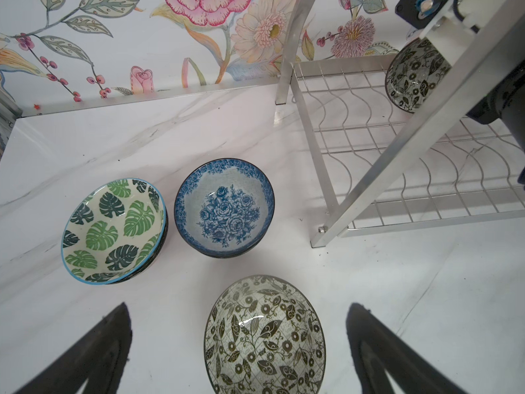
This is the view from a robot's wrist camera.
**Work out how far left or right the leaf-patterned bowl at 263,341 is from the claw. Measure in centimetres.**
Just about 2.6 centimetres to the right.

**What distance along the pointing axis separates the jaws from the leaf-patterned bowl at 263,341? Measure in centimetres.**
Still 8.3 centimetres.

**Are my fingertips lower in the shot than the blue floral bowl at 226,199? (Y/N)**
Y.

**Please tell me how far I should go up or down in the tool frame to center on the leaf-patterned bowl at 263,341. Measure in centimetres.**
Go 15.5 centimetres down.

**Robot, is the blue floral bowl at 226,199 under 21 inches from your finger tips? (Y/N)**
Y

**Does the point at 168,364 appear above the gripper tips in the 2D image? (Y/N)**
N.

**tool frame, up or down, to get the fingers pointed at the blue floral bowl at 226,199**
Move the gripper down.

